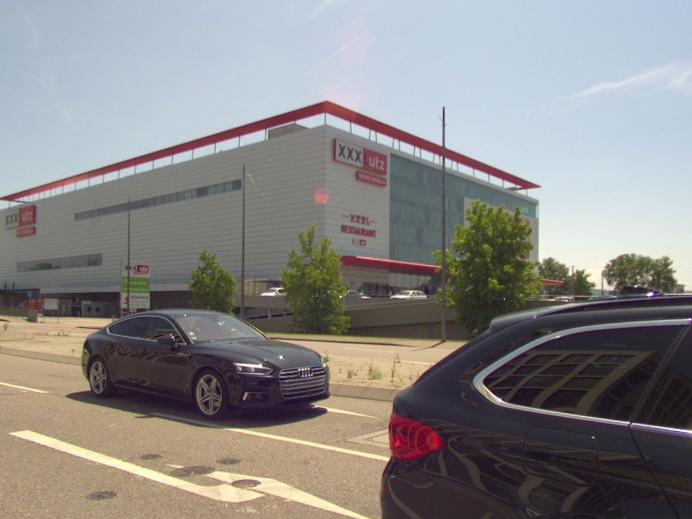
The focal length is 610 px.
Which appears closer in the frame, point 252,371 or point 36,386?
point 252,371

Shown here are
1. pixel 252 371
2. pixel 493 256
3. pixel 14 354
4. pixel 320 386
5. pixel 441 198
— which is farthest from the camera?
pixel 493 256

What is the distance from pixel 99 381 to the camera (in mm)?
9290

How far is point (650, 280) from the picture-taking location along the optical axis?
9.20 feet

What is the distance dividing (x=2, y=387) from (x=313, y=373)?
648cm

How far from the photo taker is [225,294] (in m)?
50.7

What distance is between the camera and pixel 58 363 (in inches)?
601

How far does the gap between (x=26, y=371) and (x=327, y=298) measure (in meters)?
29.1

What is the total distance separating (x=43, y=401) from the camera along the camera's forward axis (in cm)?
893

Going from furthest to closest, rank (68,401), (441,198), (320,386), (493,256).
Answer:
(493,256) → (441,198) → (68,401) → (320,386)

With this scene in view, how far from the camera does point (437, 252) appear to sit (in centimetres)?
3685

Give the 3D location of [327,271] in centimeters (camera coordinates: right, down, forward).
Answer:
(-132, 81, 4260)

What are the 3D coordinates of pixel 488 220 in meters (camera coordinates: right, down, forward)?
(7.95, -2.10, 35.43)

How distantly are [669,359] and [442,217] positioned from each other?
2947cm

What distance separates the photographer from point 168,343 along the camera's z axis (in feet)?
26.8

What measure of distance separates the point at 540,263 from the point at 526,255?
1730mm

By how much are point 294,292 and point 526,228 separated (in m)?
16.3

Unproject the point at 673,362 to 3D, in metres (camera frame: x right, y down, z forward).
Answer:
(1.09, 0.34, 2.12)

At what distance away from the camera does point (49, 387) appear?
1069 centimetres

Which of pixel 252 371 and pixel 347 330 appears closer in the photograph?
pixel 252 371

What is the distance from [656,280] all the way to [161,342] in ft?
21.7

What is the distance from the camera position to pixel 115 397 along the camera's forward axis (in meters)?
9.32

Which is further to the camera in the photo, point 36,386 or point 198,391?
point 36,386
